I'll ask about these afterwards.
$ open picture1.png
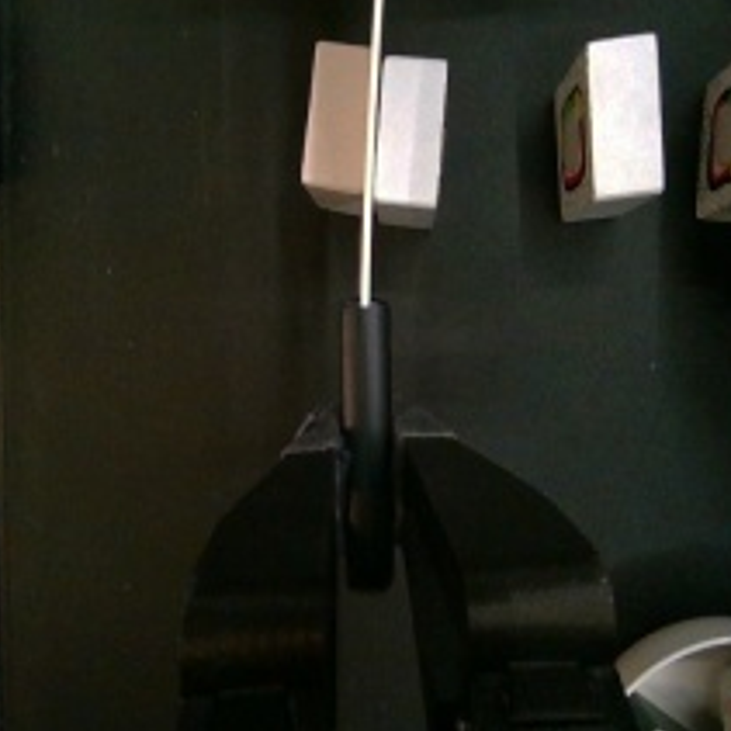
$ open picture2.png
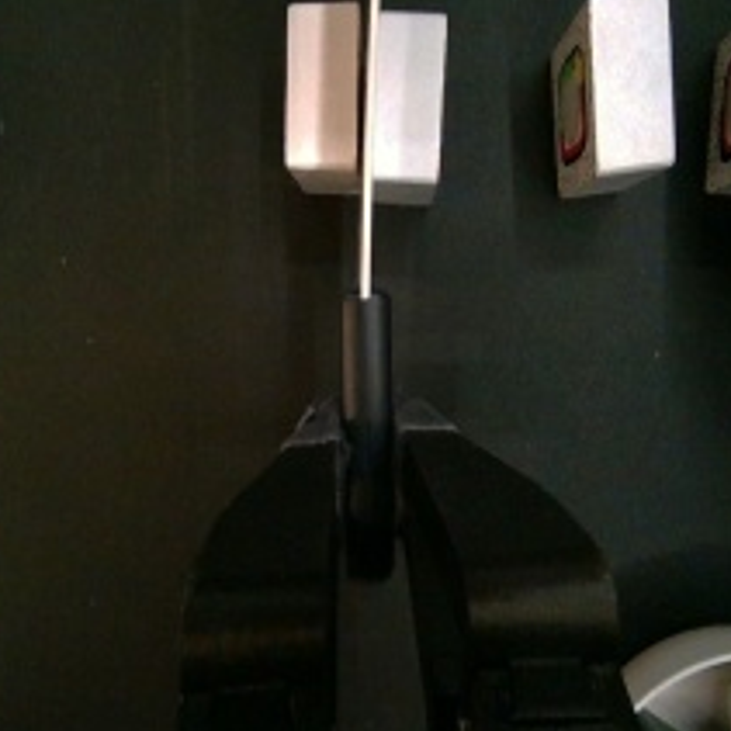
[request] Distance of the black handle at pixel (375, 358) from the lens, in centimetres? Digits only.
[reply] 12.2
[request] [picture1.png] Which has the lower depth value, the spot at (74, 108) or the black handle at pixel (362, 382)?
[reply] black handle at pixel (362, 382)
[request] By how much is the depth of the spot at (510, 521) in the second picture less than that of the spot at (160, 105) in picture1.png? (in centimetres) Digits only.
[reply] 17.2
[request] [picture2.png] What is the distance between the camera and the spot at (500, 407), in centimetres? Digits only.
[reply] 22.6
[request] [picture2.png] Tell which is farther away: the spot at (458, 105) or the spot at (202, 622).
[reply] spot at (458, 105)
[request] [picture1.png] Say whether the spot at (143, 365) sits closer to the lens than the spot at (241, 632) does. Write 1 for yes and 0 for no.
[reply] 0
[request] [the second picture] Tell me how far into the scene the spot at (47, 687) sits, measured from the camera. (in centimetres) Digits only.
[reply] 24.4
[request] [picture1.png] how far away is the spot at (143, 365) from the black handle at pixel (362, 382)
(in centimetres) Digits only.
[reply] 17.4
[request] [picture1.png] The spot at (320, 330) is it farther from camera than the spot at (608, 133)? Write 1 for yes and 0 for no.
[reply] 1
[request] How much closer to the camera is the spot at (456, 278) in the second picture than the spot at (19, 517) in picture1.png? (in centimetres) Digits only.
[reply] 3.6
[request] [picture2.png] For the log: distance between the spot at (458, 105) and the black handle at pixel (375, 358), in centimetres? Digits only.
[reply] 13.4
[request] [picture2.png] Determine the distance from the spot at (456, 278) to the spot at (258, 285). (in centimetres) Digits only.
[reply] 8.3
